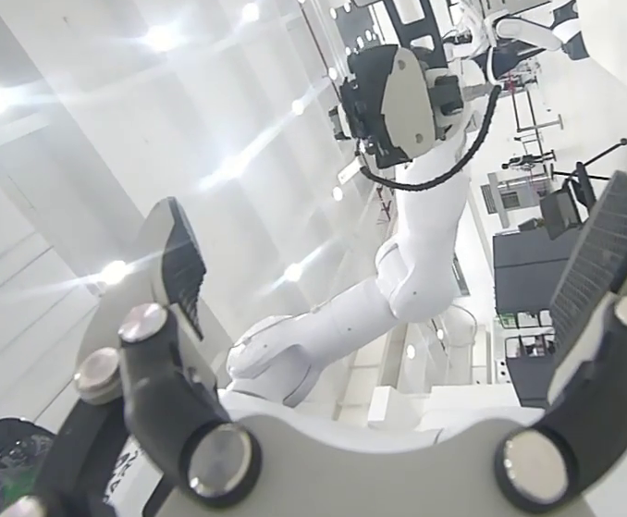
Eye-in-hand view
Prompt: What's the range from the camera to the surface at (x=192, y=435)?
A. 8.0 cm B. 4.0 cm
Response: A.

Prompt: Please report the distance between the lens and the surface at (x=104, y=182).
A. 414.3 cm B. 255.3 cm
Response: A.

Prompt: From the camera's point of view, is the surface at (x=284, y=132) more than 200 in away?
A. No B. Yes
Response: B.

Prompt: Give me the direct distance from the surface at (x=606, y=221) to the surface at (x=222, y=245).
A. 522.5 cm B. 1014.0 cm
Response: A.

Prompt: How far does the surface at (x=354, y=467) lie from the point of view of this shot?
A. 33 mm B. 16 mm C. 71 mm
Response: C.

